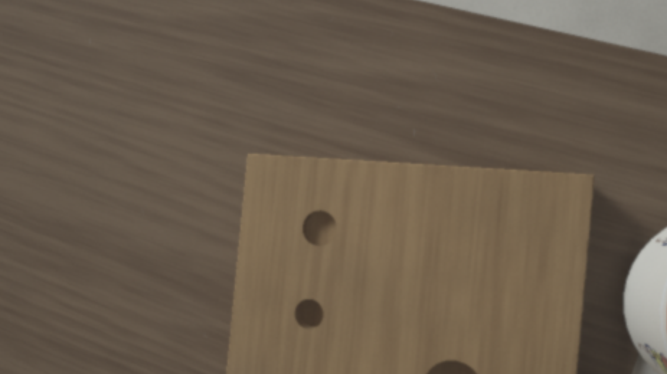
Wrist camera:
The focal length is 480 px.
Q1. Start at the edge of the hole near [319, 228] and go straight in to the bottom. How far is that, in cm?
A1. 0.4 cm

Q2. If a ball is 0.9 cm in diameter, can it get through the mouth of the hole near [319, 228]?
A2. yes

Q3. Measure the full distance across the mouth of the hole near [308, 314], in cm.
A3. 1.2 cm

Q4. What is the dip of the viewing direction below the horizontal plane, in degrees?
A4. 72 degrees

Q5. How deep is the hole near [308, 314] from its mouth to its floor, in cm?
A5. 0.6 cm

